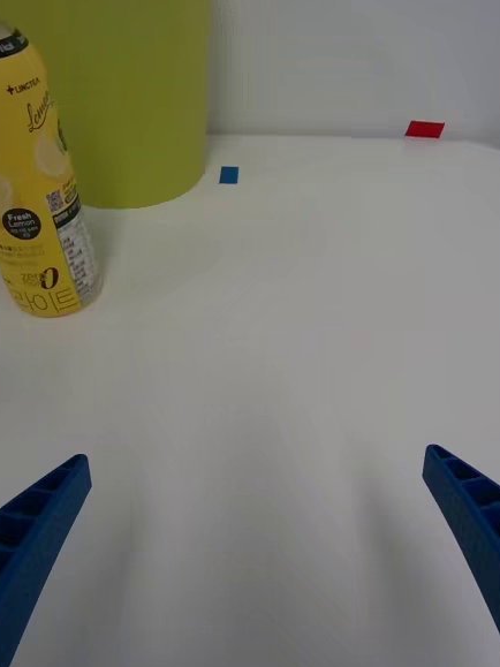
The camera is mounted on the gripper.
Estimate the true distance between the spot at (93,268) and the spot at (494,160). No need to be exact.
Somewhere around 19 inches.
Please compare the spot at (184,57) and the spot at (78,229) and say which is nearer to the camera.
Pretty sure it's the spot at (78,229).
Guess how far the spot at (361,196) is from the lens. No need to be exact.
It's 18 inches away.
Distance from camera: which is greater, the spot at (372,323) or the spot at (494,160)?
Probably the spot at (494,160).
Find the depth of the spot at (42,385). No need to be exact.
Close to 11 inches.
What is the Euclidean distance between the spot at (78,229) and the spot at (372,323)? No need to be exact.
approx 8 inches
